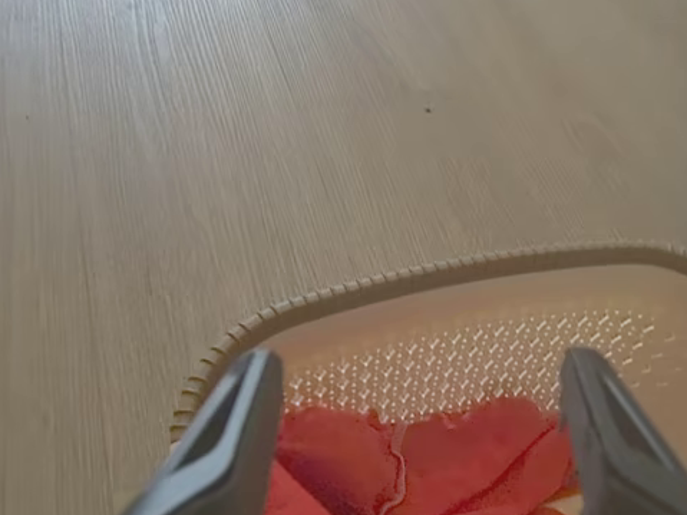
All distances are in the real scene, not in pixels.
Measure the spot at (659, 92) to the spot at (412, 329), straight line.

Measured in 3D, the distance from the spot at (659, 92) to the spot at (412, 329) is 0.470 metres.

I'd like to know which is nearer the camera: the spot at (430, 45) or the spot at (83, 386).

Of the spot at (430, 45) and the spot at (83, 386), the camera is closer to the spot at (83, 386).

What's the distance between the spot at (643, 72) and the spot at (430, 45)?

The distance of the spot at (643, 72) from the spot at (430, 45) is about 0.220 metres.

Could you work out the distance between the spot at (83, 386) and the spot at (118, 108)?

Going straight from the spot at (83, 386) to the spot at (118, 108) covers 0.263 metres.

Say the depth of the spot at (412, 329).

Looking through the camera, the spot at (412, 329) is about 0.359 metres away.

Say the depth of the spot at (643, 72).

The spot at (643, 72) sits 0.695 metres from the camera.

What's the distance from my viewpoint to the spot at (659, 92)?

The camera sees the spot at (659, 92) at a depth of 0.677 metres.

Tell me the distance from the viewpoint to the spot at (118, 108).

The spot at (118, 108) lies at roughly 0.630 metres from the camera.

